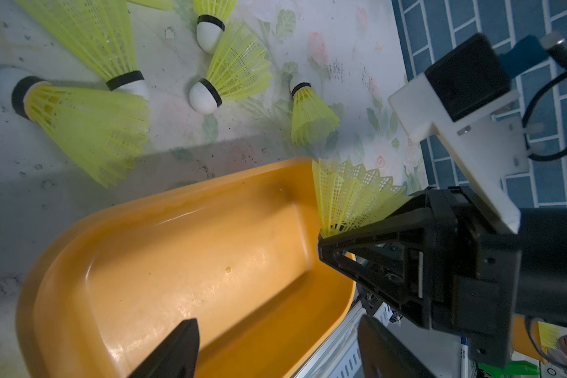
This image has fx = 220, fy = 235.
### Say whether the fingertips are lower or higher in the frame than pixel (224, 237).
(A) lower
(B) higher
A

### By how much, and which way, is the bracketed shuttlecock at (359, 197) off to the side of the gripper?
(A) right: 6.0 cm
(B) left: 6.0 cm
A

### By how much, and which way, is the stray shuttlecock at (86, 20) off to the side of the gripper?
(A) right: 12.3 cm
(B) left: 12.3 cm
B

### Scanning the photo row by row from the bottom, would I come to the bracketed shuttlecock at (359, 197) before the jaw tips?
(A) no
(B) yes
A

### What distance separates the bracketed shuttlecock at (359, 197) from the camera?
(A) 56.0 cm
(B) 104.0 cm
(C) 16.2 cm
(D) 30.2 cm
C

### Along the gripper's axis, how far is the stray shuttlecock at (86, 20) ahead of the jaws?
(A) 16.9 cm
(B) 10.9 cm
B

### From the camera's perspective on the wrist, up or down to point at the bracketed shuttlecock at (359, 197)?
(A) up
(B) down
A

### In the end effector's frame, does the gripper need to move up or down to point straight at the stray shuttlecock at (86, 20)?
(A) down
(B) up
B

